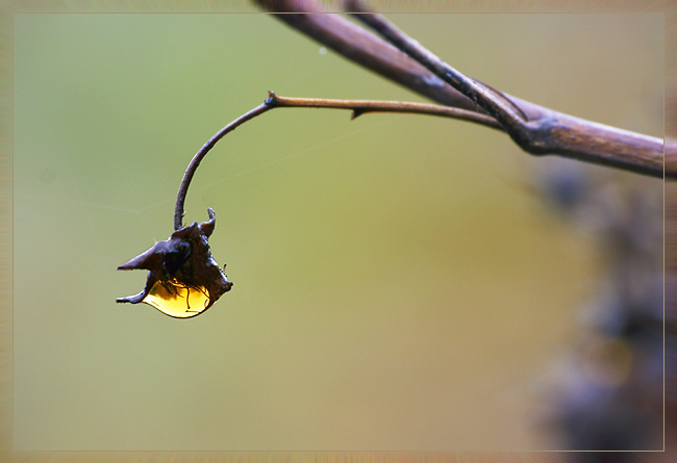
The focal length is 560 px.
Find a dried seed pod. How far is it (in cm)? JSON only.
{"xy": [180, 273], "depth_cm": 4.2}
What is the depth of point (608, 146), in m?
0.047
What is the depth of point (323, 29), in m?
0.051
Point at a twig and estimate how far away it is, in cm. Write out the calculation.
Position in the image: (321, 104)
Opposite edges: (193, 157), (490, 117)
Apparent span = √((490 - 193)² + (157 - 117)²) = 300 px
True span ≈ 2.5 cm
Depth = focal length × true span / apparent span = 560 × 2.5 / 300 = 4.7 cm
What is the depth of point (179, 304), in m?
0.043
